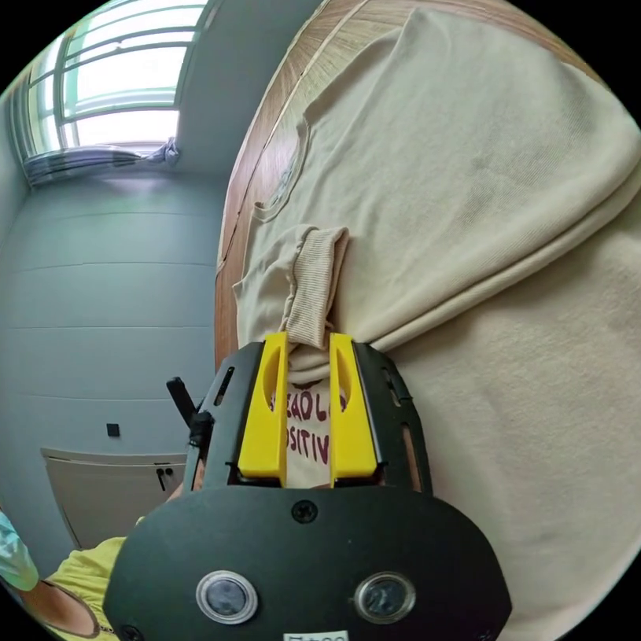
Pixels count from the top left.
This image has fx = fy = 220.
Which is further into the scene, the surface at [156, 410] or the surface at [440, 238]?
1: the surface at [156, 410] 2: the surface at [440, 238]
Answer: 1
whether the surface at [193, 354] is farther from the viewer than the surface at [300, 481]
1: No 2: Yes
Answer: 2
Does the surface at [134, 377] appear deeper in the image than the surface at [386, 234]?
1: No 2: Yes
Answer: 2
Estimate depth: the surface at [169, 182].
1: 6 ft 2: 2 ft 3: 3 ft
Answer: 1
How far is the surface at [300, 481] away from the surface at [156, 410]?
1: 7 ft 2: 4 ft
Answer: 1
